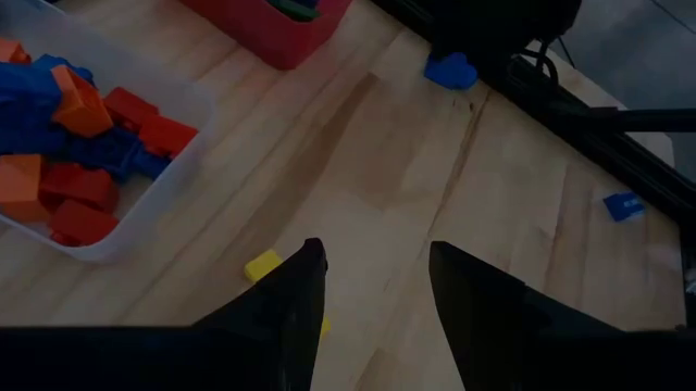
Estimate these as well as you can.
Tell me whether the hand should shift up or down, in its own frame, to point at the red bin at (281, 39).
Up.

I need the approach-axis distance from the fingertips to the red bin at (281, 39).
10.2 in.

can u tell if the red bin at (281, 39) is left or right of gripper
Left.

